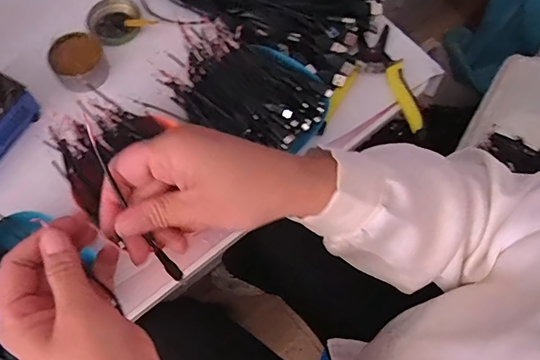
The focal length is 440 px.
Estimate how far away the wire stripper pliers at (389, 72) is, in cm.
51.2
